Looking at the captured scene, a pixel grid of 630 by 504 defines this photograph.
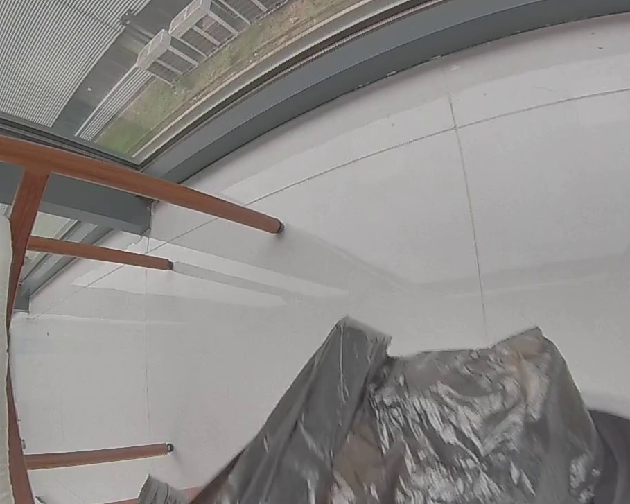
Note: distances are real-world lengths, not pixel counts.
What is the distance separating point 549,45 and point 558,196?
0.24 metres

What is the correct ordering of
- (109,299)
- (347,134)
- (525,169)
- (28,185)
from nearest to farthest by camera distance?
(28,185)
(525,169)
(347,134)
(109,299)

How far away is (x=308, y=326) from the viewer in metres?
0.56

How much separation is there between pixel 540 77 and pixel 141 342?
0.99 m

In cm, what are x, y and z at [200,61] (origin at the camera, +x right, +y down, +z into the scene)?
(-21.2, -36.1, 64.7)

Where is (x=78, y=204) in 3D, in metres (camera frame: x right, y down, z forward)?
(-0.558, -0.135, 0.790)

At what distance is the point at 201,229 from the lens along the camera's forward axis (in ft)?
2.59

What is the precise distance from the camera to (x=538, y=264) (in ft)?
1.27

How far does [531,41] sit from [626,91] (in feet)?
0.52

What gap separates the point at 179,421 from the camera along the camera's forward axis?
0.71 m

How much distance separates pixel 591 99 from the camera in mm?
393

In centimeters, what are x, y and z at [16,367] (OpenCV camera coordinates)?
(-185.0, 59.9, 177.5)

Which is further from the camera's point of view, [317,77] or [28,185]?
[317,77]

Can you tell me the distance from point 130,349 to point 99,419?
0.33 meters

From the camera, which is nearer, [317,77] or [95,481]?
[317,77]

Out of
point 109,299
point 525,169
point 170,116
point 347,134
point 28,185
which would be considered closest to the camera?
point 28,185

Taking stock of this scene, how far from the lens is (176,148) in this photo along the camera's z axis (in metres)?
0.83

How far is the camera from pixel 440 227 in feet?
1.56

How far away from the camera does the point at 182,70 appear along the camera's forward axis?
2.175 feet

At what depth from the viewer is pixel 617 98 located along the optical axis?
372 millimetres

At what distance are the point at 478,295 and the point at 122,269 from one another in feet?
3.16

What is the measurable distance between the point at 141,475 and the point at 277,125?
0.91m

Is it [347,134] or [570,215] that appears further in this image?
[347,134]
